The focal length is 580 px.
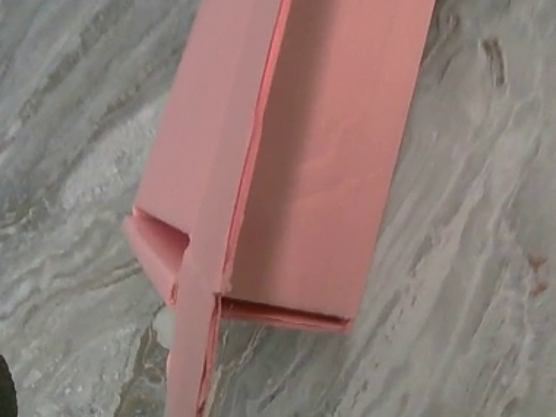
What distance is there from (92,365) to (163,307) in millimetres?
38

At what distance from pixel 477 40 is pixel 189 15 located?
0.184 metres

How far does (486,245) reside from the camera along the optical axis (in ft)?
0.542

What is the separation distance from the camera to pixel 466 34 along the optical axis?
0.208 metres

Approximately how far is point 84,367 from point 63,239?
3.02 inches

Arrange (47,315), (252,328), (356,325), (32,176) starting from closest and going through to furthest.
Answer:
(356,325), (252,328), (47,315), (32,176)

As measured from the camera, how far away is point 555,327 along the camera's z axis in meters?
0.145

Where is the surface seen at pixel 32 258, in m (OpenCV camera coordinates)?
(-0.123, 0.025, 0.290)

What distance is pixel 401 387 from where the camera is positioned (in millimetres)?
159

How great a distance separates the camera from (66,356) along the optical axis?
239 millimetres

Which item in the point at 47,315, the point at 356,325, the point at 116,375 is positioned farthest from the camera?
the point at 47,315

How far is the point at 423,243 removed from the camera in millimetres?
176

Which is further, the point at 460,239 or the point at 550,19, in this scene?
the point at 550,19

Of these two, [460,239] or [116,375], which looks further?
[116,375]

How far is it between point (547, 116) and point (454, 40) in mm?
53

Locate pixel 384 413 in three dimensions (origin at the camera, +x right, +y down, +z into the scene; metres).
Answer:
(0.029, 0.055, 0.158)

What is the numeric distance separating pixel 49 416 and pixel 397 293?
0.147 m

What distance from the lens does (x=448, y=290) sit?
0.165 metres

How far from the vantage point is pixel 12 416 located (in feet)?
0.320

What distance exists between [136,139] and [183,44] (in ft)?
0.209

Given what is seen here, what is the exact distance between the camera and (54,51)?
41.2 centimetres

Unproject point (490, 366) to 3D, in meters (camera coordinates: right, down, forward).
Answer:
(0.055, 0.040, 0.149)

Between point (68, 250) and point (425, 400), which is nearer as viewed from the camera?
point (425, 400)
